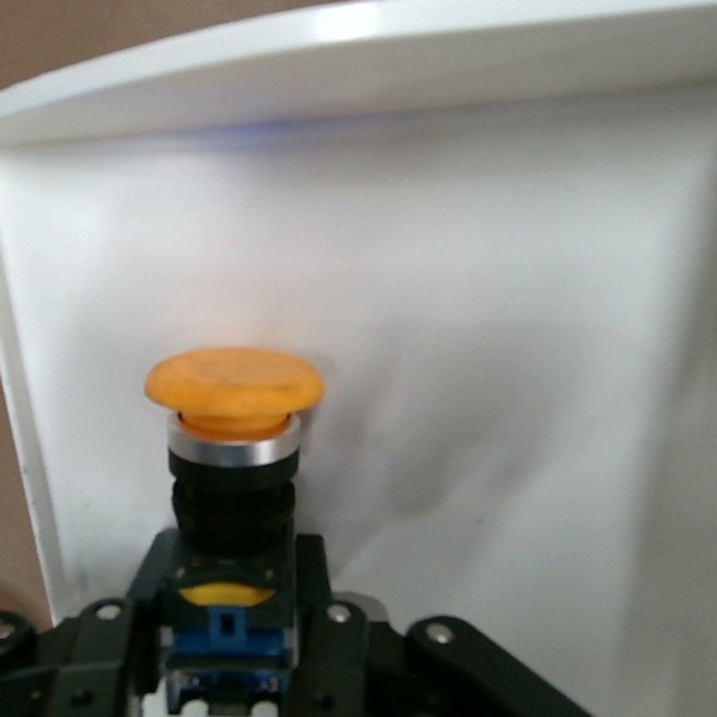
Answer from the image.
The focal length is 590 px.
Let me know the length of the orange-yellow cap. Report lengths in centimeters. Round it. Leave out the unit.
4
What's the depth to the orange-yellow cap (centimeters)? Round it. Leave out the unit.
13
